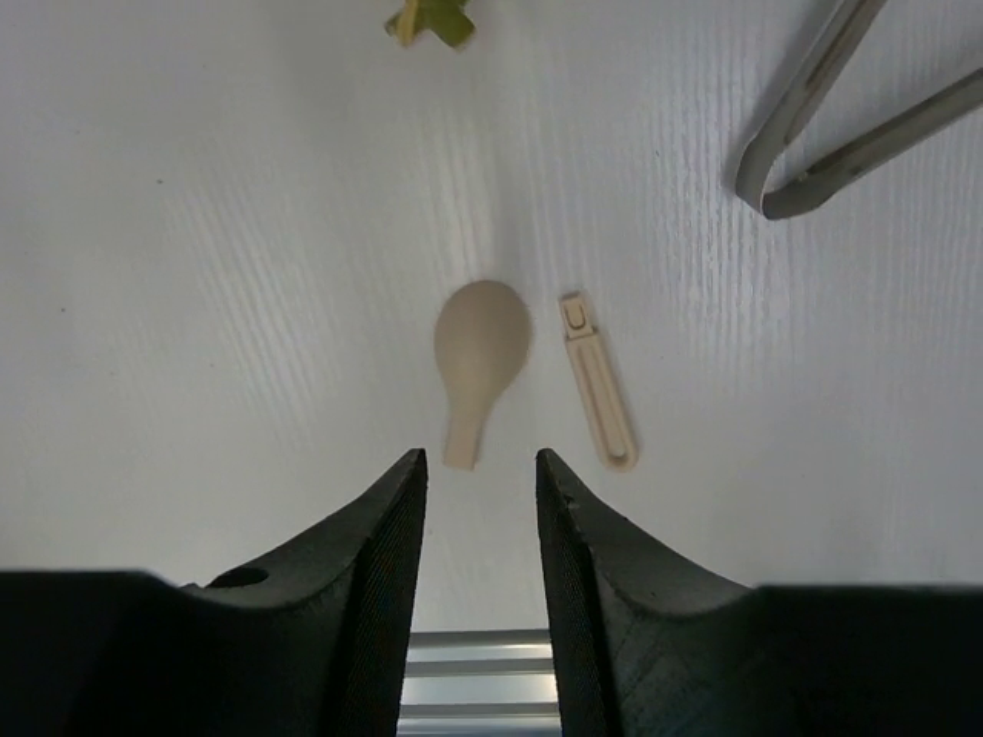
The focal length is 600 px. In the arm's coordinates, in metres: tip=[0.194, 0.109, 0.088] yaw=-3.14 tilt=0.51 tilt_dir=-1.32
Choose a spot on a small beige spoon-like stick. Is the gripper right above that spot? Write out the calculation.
Small beige spoon-like stick: at (483, 333)
Spot straight below the gripper: (508, 351)
Offset right in the image ≈ -0.009 m
Offset up in the image ≈ 0.006 m
Image right, in the arm's axes = (cos(yaw), sin(yaw)) = (cos(-3.14), sin(-3.14)) = (-1.000, -0.002)
Image up, in the arm's axes = (-sin(yaw), cos(yaw)) = (0.002, -1.000)
Move = offset right × image right + offset up × image up = -0.009 × (-1.000, -0.002) + 0.006 × (0.002, -1.000) = (0.009, -0.006) m
New position = tip + move = (0.194, 0.109) + (0.009, -0.006) = (0.203, 0.103) m
Length of the move = √(0.009² + (-0.006)²) = 0.011 m
Lined up (within 0.02 m)? 0.011 < 0.02, so yes
